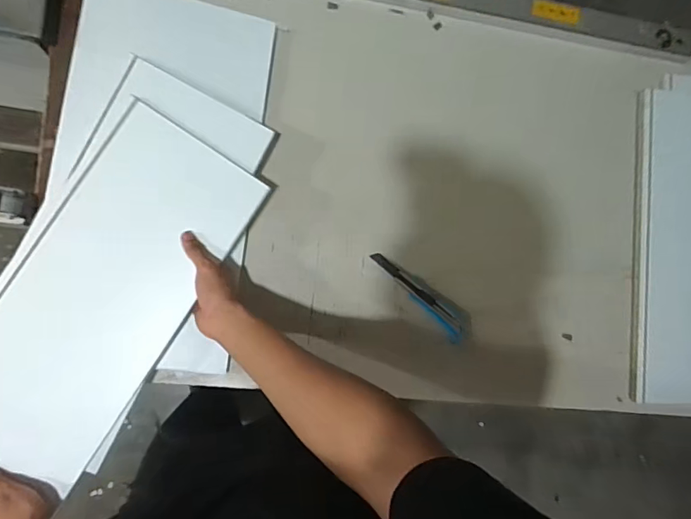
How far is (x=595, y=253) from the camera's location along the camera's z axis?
2.774 ft

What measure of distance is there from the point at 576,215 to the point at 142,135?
0.781 m

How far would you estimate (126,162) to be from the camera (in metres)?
0.637

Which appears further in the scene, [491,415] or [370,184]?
[491,415]

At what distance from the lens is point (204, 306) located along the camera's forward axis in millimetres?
606

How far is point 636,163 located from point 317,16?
60.3cm

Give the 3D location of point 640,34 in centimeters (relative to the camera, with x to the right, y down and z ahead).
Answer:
(52.5, -39.7, 85.7)

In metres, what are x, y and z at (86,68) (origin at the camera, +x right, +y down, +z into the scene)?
(-0.377, -0.274, 0.672)

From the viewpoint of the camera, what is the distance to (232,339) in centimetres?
57.2

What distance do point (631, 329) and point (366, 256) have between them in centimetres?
48.5

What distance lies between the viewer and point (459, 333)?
0.762m

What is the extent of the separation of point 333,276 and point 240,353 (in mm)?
240

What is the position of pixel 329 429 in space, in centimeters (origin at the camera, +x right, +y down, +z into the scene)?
(-1.7, 17.8, 46.1)

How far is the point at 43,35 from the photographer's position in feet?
2.213

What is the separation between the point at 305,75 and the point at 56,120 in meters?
0.401

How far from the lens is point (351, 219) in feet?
2.557

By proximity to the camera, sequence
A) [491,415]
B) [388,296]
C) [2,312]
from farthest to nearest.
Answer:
[491,415]
[388,296]
[2,312]

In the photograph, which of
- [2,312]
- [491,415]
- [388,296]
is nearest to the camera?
[2,312]

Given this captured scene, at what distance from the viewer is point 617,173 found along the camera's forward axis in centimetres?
83.9

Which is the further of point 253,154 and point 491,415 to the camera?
point 491,415

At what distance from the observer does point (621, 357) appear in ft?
2.656

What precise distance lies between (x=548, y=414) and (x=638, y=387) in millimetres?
737

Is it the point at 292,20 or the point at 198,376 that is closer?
the point at 198,376
